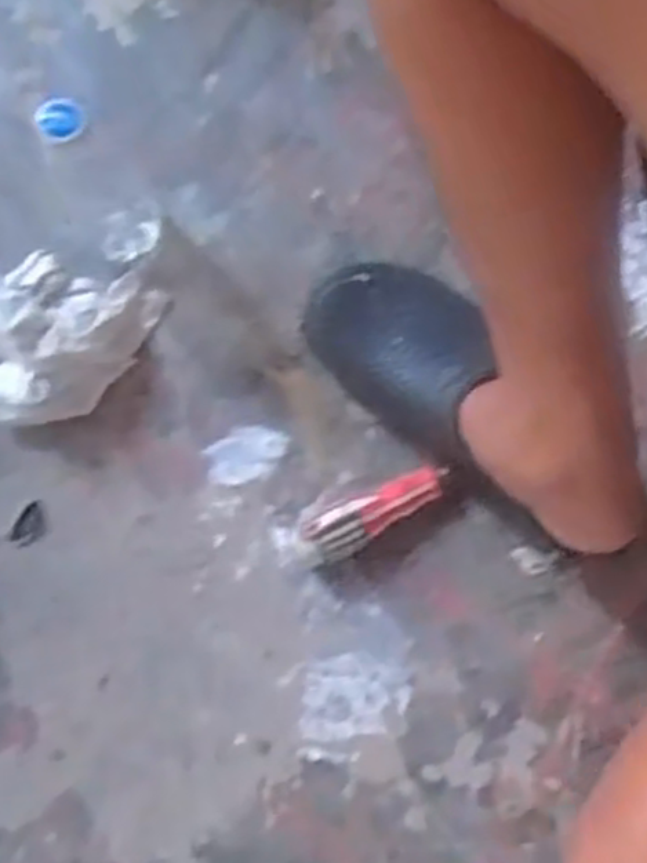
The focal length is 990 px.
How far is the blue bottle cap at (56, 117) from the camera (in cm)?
60.4
